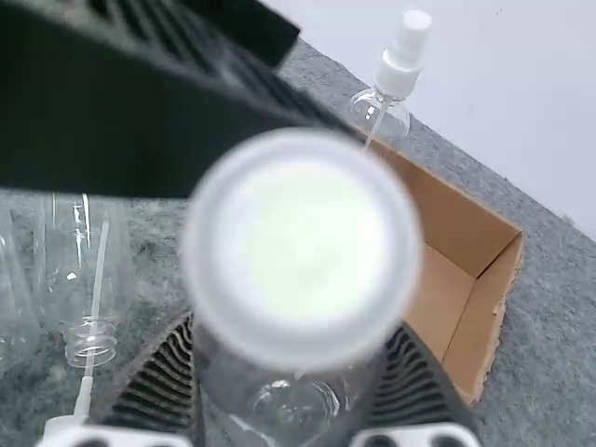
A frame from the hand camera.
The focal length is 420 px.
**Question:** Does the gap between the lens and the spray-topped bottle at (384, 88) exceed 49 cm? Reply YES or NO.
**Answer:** NO

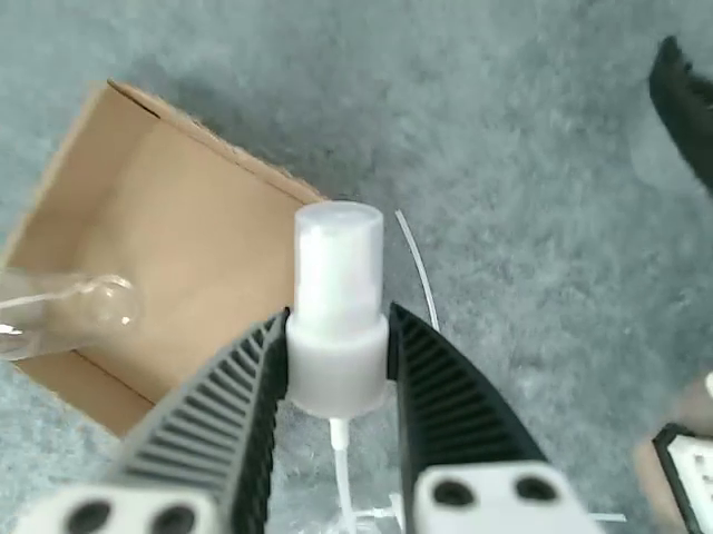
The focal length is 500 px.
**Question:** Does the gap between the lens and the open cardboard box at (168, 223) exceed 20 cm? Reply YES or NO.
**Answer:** YES

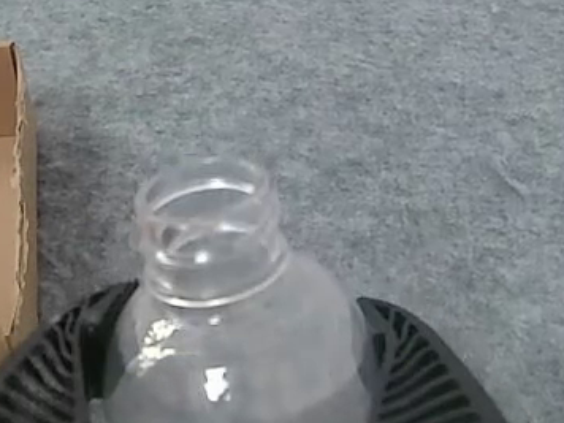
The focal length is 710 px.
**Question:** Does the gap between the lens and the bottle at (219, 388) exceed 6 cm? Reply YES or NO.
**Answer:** YES

